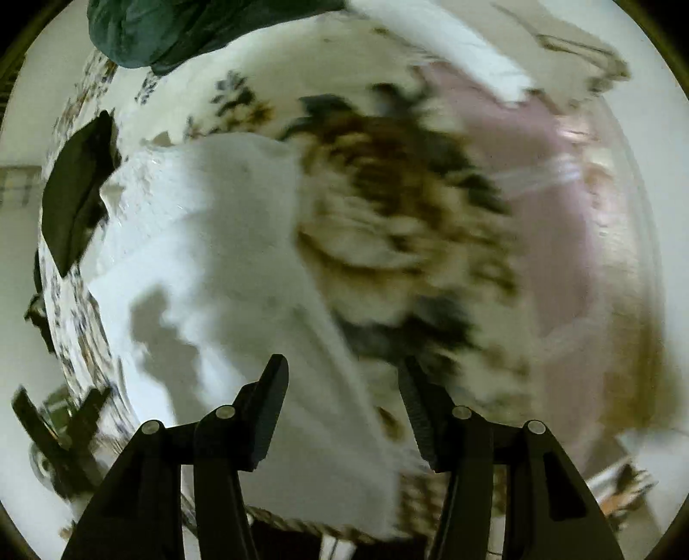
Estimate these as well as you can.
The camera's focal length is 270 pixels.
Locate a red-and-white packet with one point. There isn't a red-and-white packet in this view.
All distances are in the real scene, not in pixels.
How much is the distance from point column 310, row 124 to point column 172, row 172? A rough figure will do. About 18 cm.
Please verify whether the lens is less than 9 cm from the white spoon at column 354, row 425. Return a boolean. I don't see the white spoon anywhere in the frame.
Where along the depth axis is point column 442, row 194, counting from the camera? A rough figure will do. About 20 cm.
